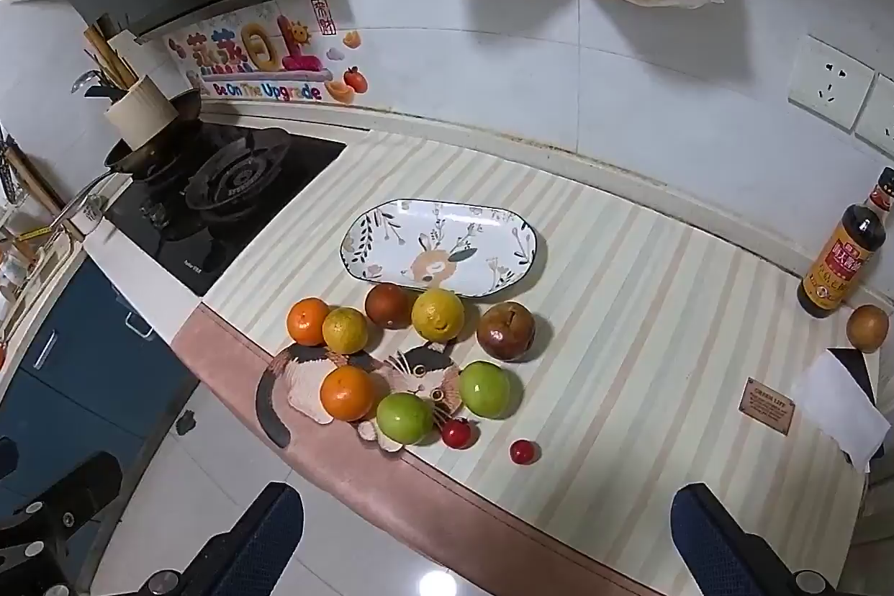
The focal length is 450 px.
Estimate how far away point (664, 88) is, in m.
0.446
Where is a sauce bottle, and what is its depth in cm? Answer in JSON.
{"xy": [859, 232], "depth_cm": 36.6}
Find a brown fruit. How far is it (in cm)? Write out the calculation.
Location: (507, 330)
Endpoints: (486, 351), (528, 310)
Size in the image = √((528 - 486)² + (351 - 310)²) = 59 px
Actual size ≈ 6.5 cm
Depth = focal length × actual size / size in the image = 450 × 6.5 / 59 = 49.6 cm
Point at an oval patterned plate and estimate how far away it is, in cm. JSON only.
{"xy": [475, 252], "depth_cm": 59.3}
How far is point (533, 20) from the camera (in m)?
0.449
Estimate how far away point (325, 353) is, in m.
0.554
